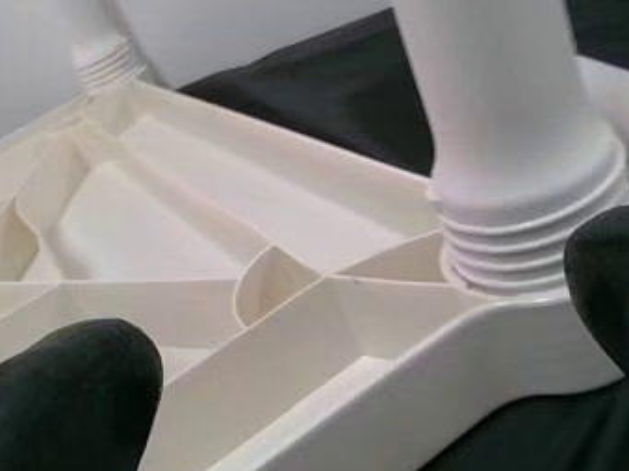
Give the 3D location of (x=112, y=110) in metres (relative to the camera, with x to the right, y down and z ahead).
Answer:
(-0.148, -0.091, 0.544)

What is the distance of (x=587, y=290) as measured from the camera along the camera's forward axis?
99 millimetres

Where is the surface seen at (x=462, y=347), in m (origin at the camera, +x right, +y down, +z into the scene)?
(0.040, 0.031, 0.204)

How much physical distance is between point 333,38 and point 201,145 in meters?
0.13

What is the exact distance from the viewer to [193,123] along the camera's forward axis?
460mm

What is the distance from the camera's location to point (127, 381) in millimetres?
91

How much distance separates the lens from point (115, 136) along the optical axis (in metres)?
0.52

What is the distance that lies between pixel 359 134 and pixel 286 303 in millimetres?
173

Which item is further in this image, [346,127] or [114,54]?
[114,54]

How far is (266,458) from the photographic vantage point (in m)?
0.19

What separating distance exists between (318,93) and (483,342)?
279mm

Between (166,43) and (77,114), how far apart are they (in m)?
0.08

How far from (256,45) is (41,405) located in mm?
477

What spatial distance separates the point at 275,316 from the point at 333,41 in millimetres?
332

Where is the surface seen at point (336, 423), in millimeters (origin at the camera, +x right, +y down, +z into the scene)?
(6, 49, 197)

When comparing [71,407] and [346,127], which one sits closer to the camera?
[71,407]

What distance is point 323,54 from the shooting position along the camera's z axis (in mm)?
518

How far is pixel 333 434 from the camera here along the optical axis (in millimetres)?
197

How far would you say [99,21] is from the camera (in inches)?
21.03

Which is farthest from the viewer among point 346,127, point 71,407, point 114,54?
point 114,54

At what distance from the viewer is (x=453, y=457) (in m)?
0.22

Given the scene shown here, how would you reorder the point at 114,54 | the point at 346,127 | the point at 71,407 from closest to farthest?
the point at 71,407 → the point at 346,127 → the point at 114,54

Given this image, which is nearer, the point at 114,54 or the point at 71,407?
the point at 71,407
